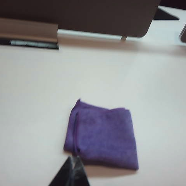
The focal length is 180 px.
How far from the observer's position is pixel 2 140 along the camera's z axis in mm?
356

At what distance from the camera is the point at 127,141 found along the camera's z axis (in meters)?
0.39

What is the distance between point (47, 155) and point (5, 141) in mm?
92

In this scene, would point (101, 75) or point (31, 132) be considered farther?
point (101, 75)

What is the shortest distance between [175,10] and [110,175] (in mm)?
1571

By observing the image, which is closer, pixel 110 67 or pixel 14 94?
pixel 14 94

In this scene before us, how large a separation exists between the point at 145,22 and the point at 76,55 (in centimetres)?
36.9

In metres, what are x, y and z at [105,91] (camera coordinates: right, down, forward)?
(0.039, -0.007, 0.540)

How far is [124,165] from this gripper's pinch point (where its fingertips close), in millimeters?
289

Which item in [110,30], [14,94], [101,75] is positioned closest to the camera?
[14,94]

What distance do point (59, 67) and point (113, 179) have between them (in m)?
0.38

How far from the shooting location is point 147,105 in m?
0.53

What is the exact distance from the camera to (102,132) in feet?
1.34

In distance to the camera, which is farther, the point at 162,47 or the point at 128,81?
the point at 162,47

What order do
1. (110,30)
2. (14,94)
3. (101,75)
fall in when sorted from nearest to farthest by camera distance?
1. (14,94)
2. (101,75)
3. (110,30)

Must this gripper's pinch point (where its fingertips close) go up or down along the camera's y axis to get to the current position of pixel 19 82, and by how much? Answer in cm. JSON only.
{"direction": "up", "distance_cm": 6.8}

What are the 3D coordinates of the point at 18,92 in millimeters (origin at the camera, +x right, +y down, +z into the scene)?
(-197, -3, 462)

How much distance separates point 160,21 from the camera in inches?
47.33

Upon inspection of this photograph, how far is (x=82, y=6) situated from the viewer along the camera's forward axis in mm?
679

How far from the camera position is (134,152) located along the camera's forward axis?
37.5 centimetres

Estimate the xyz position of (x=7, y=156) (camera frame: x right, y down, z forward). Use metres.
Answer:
(-0.164, 0.121, 0.334)

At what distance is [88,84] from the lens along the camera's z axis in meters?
0.55

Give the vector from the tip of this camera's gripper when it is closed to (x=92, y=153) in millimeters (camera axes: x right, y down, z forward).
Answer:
(9, 77, 242)

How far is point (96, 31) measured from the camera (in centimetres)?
76.9

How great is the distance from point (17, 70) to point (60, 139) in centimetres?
27.1

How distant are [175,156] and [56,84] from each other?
14.22 inches

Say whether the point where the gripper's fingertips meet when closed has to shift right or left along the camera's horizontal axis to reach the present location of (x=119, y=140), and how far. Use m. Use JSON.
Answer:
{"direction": "right", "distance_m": 0.069}
